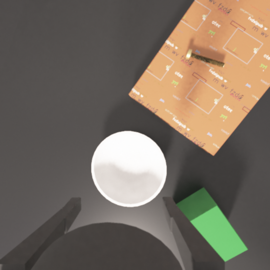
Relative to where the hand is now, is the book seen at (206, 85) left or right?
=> Right
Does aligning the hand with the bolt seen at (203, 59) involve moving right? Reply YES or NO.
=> YES
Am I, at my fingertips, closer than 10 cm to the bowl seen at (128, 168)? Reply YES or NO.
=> YES
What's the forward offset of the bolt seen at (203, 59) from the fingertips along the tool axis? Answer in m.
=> 0.045 m
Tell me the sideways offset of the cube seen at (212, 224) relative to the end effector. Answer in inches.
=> Right 3.7 in
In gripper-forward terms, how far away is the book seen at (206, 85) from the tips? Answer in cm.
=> 5.1 cm
